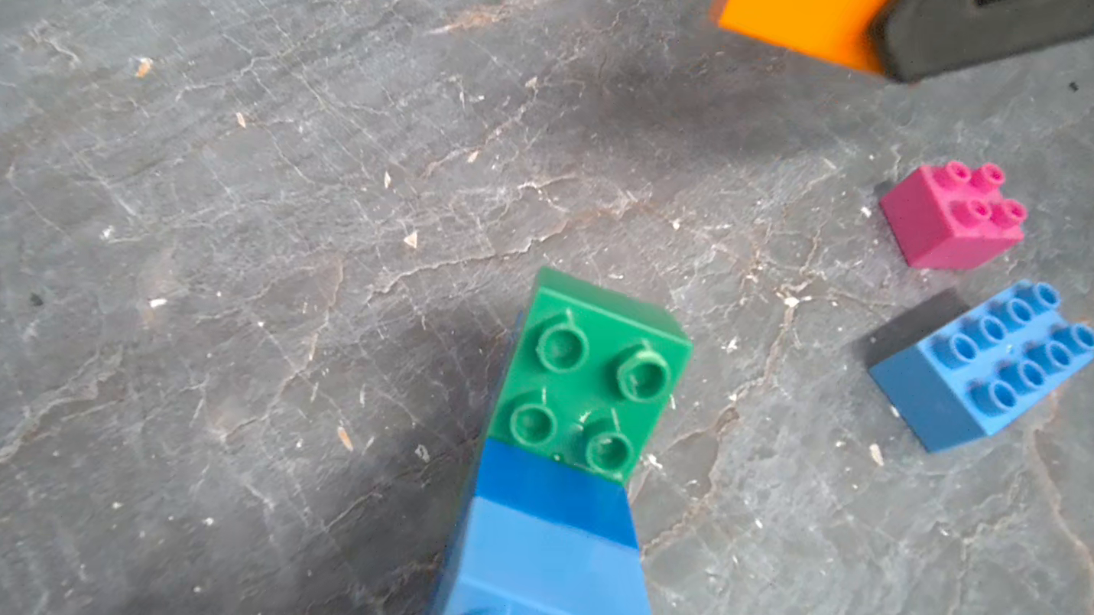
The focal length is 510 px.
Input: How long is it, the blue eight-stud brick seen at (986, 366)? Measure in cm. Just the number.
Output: 6.7
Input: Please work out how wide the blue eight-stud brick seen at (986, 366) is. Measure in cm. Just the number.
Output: 3.5
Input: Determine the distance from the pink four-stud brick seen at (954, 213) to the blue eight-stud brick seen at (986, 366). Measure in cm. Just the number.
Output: 6.0
